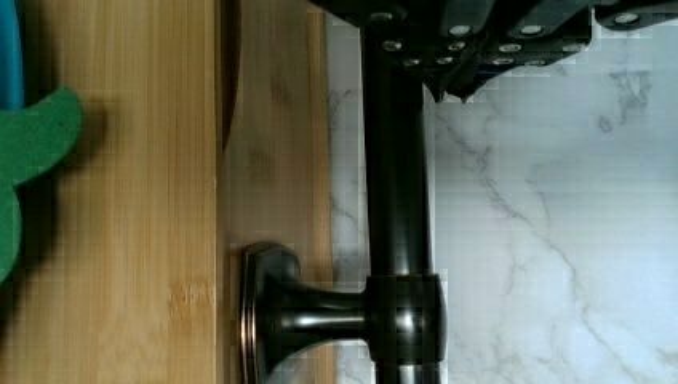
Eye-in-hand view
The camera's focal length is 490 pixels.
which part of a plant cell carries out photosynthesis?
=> the chloroplast
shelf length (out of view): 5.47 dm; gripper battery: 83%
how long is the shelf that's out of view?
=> the shelf is 5.47 dm long.
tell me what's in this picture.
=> a close-up of a dark metal bar handle mounted on wood, with black gripper fingers at the top, a white marbled surface on the right and part of a green object on the left.
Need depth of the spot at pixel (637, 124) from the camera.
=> 21.7 centimeters
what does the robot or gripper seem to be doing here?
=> it seems to be reaching for or pulling the dark bar handle, maybe to open a drawer or door.
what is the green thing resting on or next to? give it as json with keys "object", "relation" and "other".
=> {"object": "green thing", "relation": "on", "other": "light wooden surface"}
